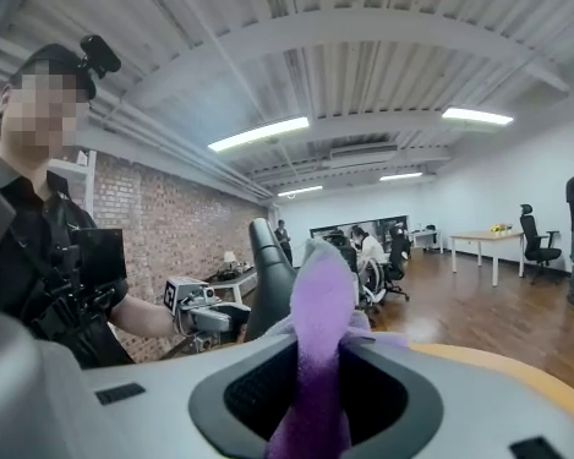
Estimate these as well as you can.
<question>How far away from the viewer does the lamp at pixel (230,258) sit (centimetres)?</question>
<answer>326.1</answer>
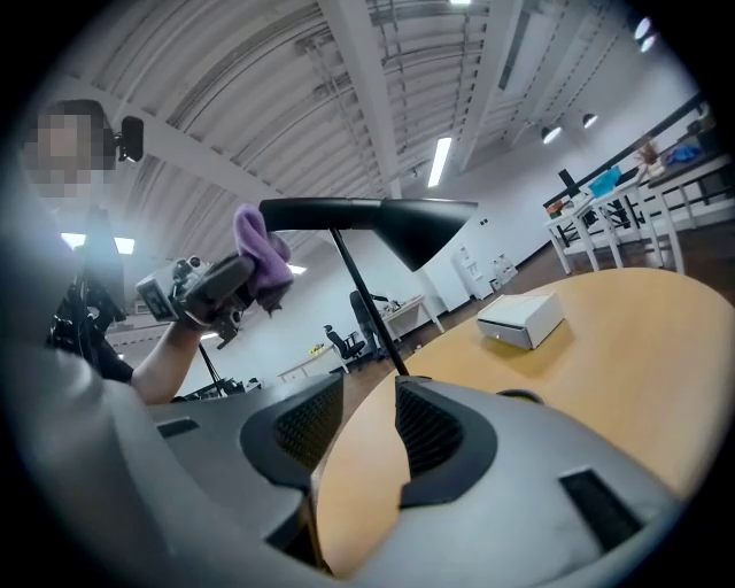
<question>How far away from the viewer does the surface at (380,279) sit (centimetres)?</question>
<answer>365.8</answer>
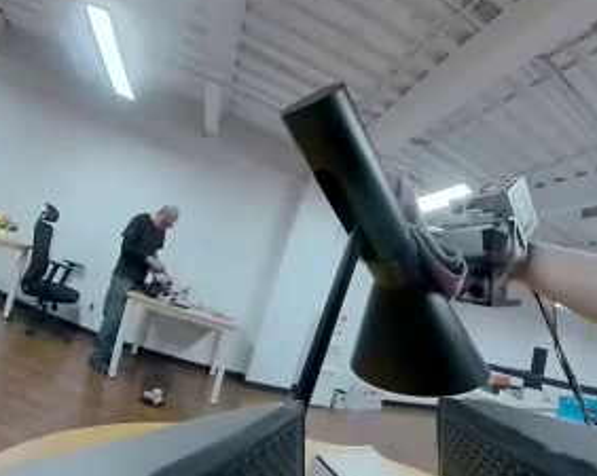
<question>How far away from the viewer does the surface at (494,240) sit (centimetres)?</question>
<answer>27.1</answer>
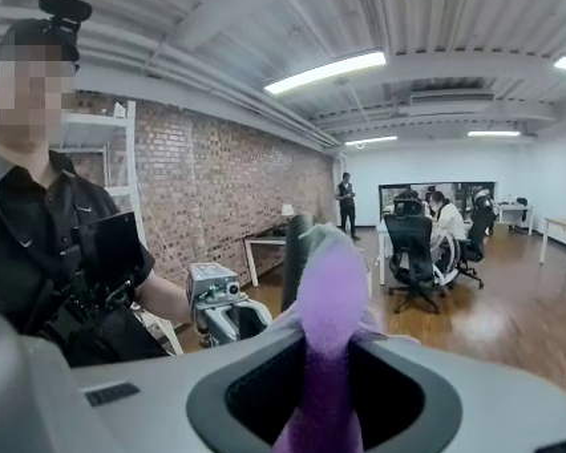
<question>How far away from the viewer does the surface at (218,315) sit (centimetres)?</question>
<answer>31.5</answer>
